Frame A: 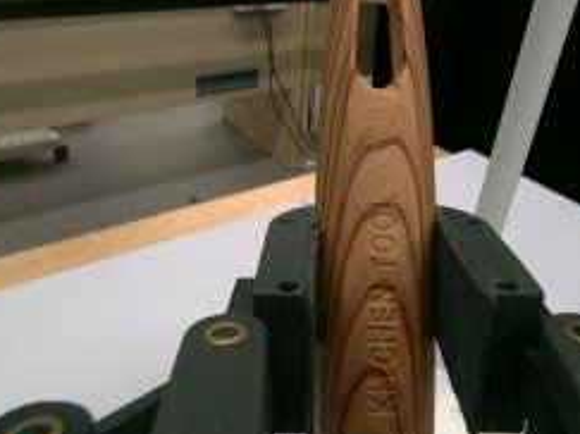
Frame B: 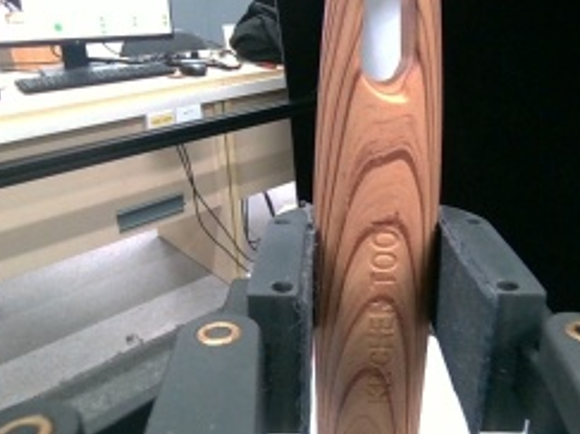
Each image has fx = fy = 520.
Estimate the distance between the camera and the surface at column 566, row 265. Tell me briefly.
Approximately 1.161 m.
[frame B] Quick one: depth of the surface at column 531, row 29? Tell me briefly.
I'd estimate 1.078 m.
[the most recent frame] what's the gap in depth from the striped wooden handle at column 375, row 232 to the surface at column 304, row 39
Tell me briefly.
1.280 m.
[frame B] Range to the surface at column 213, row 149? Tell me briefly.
Close to 1.707 m.
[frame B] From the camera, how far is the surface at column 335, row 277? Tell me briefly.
Depth: 0.099 m.
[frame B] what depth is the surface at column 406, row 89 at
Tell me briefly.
Maybe 0.091 m.
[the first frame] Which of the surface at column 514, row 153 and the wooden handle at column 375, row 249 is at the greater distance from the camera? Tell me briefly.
The surface at column 514, row 153 is more distant.
